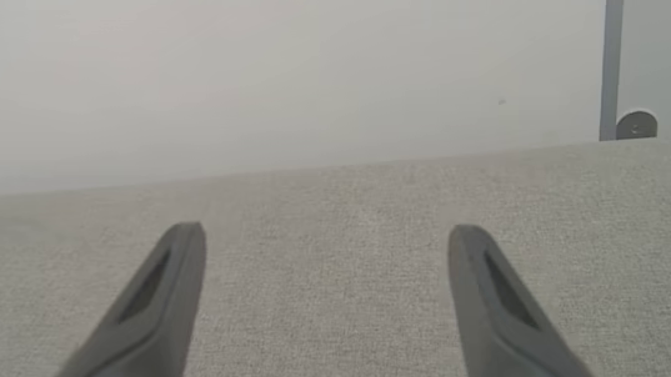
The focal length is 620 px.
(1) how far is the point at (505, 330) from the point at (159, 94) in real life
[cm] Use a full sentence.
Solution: The 3D distance between the point at (159, 94) and the point at (505, 330) comes to 65.6 centimeters.
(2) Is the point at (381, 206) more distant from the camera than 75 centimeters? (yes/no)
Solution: No.
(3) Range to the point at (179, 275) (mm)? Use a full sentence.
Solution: The distance between the lens and the point at (179, 275) is 92 millimeters.
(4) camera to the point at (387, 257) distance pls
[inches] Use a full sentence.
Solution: The distance from the camera to the point at (387, 257) is 14.4 inches.
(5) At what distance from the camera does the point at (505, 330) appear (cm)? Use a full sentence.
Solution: In camera coordinates, the point at (505, 330) has a depth of 8.5 centimeters.
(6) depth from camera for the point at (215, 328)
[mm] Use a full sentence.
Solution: In this image, the depth of the point at (215, 328) is roughly 337 millimeters.
